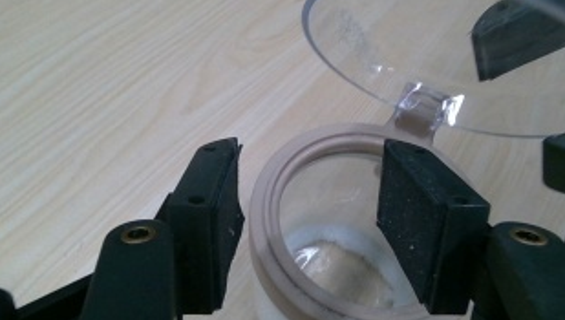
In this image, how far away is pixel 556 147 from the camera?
10.2 cm

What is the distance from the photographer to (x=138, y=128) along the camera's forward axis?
26.8 cm

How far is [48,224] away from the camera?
224mm

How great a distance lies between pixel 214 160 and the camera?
0.302ft

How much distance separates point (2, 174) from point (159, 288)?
9.39 inches

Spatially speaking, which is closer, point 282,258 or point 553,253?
point 553,253

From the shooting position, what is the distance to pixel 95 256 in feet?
0.70

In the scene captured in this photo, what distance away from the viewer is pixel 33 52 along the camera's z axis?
0.31m

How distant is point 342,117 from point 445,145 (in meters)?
0.07

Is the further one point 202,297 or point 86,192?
point 86,192

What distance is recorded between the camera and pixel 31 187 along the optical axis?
23.8cm

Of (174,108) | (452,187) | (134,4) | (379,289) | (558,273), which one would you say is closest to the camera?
(558,273)

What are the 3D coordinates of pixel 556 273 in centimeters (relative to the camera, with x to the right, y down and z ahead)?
(4.3, 1.8, 6.1)

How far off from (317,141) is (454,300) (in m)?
0.08

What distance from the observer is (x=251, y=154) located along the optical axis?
0.849 feet

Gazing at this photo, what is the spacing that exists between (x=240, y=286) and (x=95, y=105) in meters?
0.17

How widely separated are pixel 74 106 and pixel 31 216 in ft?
0.28

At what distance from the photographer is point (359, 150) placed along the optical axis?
157 millimetres

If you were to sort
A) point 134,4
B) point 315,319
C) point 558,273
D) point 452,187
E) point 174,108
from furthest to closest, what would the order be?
point 134,4 > point 174,108 > point 315,319 > point 452,187 > point 558,273

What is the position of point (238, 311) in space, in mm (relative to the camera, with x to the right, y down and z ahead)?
(-22, 77, 200)

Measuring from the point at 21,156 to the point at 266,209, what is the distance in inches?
7.87

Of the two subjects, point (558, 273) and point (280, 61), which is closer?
point (558, 273)

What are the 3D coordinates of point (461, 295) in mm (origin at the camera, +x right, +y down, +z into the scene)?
(37, 28, 81)
